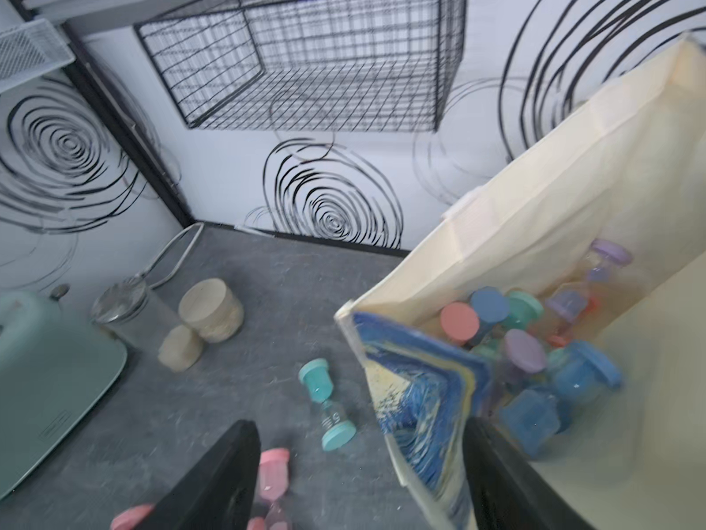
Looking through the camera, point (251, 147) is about 588 mm away.
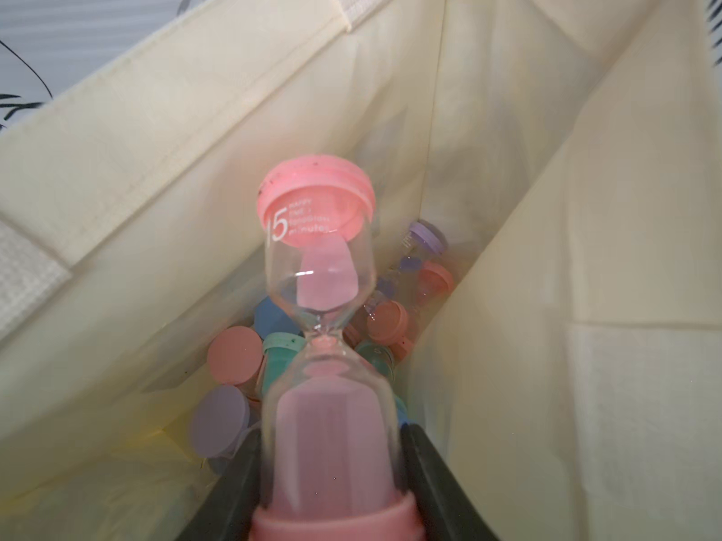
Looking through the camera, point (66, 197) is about 67 mm away.
